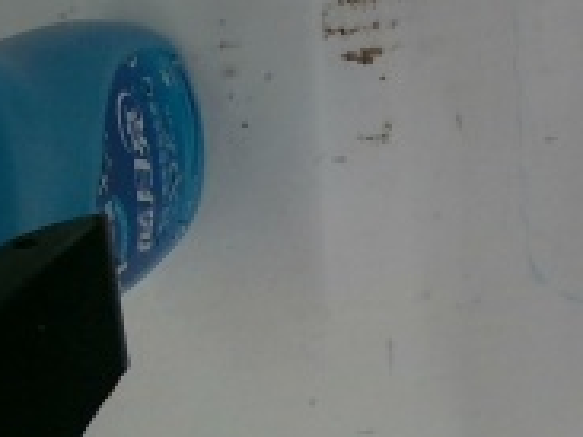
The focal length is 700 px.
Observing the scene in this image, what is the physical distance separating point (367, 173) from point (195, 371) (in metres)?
0.12

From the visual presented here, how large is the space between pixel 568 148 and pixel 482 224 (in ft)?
0.16

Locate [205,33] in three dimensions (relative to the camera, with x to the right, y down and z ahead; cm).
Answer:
(-3.3, -7.4, 28.2)

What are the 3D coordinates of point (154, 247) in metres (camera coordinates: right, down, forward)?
(-0.044, 0.009, 0.239)

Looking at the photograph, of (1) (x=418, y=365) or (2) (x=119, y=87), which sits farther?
(1) (x=418, y=365)

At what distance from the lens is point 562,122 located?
27.4 centimetres

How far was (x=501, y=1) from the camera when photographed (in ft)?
0.87

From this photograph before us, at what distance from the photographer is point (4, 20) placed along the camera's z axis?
0.953ft

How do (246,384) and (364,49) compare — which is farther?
(246,384)

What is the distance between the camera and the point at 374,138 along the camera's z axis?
28.5 centimetres

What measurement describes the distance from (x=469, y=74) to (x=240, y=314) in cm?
14.2

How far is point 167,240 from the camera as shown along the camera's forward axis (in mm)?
255

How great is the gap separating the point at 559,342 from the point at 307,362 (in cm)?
11.2

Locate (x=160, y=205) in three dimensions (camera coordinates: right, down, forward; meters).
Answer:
(-0.042, -0.004, 0.239)

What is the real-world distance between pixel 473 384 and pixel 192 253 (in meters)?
0.14

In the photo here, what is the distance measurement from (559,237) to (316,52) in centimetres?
12.9

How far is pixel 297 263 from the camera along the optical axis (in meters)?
0.30

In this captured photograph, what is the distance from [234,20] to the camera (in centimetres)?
28.0

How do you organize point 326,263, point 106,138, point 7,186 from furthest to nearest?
point 326,263, point 106,138, point 7,186

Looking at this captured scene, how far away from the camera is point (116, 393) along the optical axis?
1.066 feet

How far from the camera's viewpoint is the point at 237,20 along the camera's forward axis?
0.28 metres

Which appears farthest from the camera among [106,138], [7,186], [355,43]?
[355,43]
